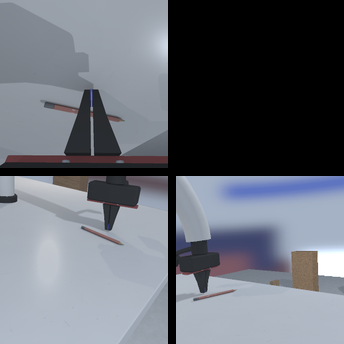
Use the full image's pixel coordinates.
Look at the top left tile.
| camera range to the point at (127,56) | 0.102 m. |
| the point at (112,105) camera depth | 0.161 m. |
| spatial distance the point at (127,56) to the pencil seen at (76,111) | 0.103 m. |
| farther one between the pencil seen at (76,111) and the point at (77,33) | The pencil seen at (76,111). |
